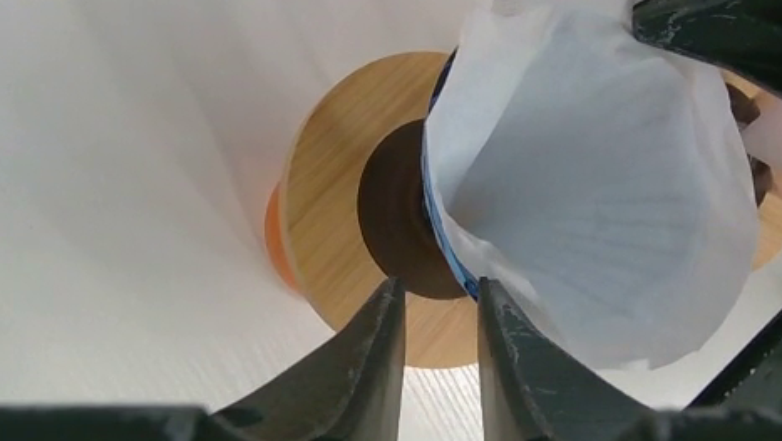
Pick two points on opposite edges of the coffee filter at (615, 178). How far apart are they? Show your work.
Real size ~ 10.2 cm
Endpoints: (449, 76), (750, 261)
Size in pixels = sqrt((750 - 449)**2 + (261 - 76)**2) = 353 px
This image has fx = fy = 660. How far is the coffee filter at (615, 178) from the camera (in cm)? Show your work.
Distance from the camera = focal length * real size / size in pixels = 660 * 10.2 / 353 = 19.1 cm
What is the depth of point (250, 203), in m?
0.354
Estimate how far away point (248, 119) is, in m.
0.357
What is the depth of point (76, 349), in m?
0.311
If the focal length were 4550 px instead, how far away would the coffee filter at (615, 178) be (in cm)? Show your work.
Distance from the camera = focal length * real size / size in pixels = 4550 * 10.2 / 353 = 131.5 cm
